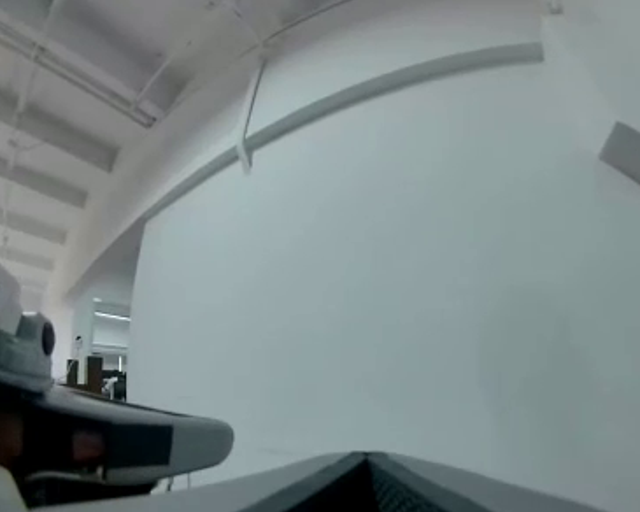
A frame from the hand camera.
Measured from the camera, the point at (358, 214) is 78.3 cm away.
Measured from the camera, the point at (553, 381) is 36.7 cm away.
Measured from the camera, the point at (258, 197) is 107.4 cm away.
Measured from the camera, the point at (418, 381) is 52.1 cm away.
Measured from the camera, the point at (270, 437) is 67.1 cm away.
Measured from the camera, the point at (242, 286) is 94.2 cm away.
